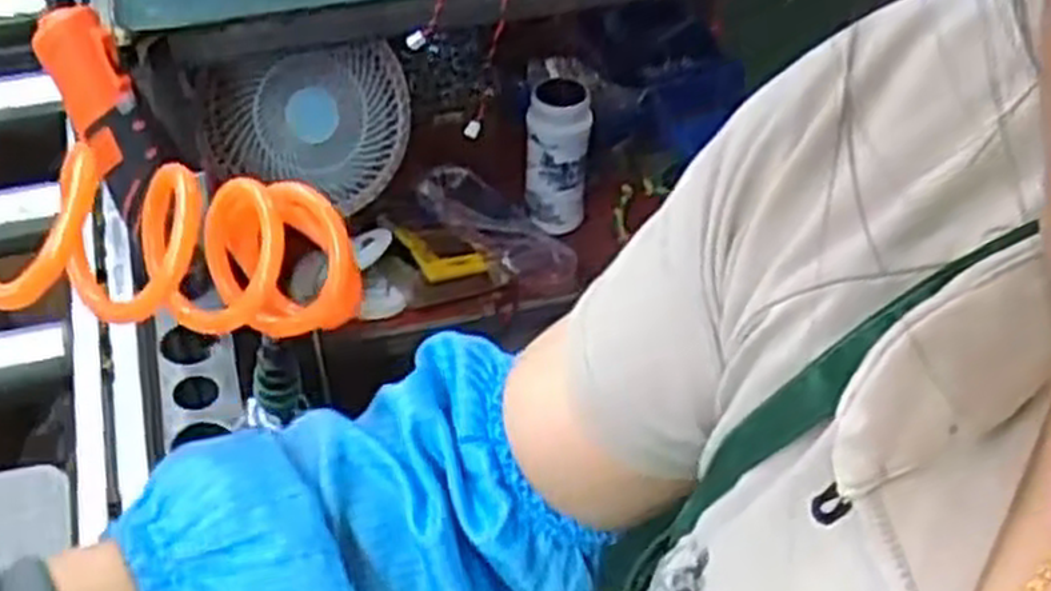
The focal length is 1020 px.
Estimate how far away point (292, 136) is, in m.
0.948
